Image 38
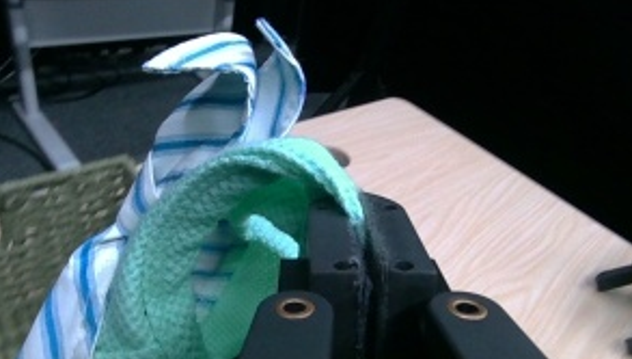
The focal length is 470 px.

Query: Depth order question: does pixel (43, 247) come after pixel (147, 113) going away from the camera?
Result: no
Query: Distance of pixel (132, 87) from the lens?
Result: about 195.7 cm
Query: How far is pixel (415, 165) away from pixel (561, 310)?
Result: about 25.8 cm
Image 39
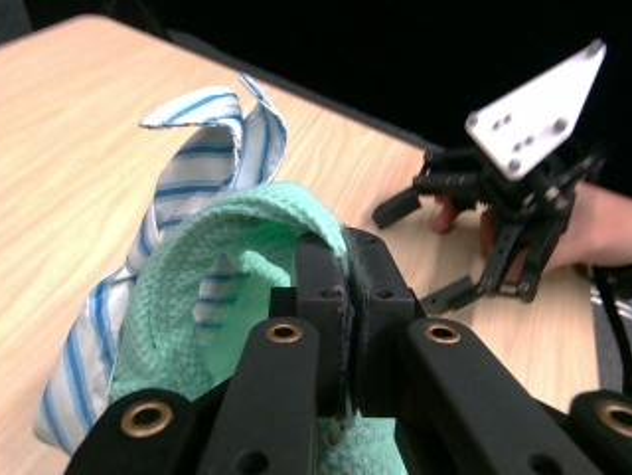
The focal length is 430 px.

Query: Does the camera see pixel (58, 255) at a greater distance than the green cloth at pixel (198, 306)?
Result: yes
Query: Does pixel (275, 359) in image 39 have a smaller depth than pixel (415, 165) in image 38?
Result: yes
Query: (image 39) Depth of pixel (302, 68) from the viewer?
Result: about 102.8 cm
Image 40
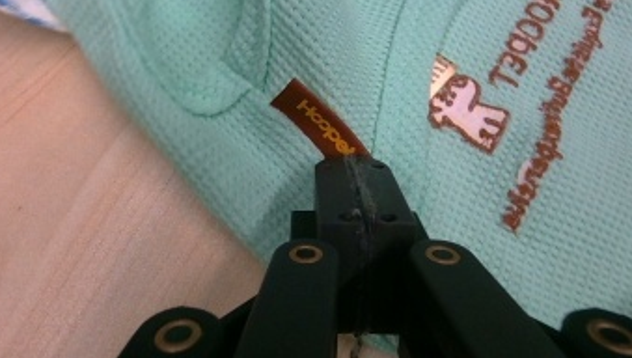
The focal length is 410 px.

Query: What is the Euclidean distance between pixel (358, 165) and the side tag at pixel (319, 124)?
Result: about 1.4 cm
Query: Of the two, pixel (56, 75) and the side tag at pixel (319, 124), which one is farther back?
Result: pixel (56, 75)
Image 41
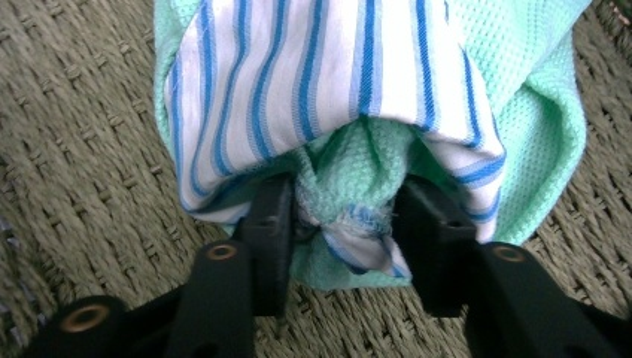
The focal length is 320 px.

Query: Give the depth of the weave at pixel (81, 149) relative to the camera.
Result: about 12.6 cm
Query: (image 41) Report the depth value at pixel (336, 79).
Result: about 8.3 cm
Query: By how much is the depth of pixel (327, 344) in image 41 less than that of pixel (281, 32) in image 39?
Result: 87.2 cm
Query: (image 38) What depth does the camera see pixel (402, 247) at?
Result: about 8.6 cm
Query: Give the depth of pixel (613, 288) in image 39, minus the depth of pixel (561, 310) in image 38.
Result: -11.6 cm
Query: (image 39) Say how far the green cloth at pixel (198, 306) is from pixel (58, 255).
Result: about 18.8 cm
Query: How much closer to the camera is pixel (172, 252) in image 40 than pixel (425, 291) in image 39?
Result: 22.5 cm
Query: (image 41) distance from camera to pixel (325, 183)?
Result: about 9.1 cm
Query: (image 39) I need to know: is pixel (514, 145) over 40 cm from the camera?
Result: no
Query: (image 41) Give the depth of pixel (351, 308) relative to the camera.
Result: about 12.9 cm
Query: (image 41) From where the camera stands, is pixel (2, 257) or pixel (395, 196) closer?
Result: pixel (395, 196)
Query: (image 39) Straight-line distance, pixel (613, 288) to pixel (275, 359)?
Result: about 40.3 cm
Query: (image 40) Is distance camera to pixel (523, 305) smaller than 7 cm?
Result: no
